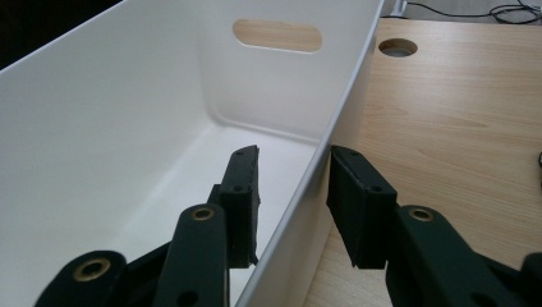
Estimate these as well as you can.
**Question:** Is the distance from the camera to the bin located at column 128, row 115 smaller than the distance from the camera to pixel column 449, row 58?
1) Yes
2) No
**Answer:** 1

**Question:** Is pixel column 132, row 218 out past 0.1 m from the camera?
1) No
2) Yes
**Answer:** 2

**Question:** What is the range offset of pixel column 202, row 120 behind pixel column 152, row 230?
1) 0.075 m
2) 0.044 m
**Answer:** 1

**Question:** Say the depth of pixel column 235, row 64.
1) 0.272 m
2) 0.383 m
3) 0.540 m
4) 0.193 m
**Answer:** 1

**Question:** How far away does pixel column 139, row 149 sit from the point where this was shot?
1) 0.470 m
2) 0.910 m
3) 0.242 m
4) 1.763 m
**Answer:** 3

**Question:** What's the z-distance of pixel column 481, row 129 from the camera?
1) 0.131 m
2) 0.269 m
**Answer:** 2

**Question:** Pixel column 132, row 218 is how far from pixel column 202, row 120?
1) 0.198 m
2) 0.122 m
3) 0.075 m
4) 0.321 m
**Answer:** 2

